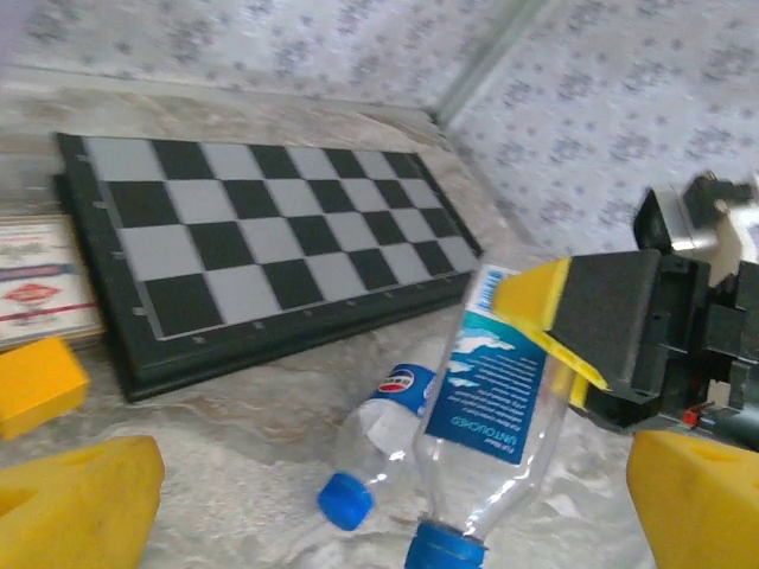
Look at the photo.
(1) In the direction the gripper is pointing, how far off is the blue cap @ [439, 548]?
Solution: around 51 millimeters
(2) gap between jaw tips and the blue-labelled bottle @ [496, 408]?
Solution: around 111 millimeters
(3) Is it an upward or downward move in the gripper's image to point at the blue cap @ [439, 548]?
Solution: down
(4) Give the lateral move that would center the gripper on the blue cap @ [439, 548].
Solution: 19 millimeters to the right
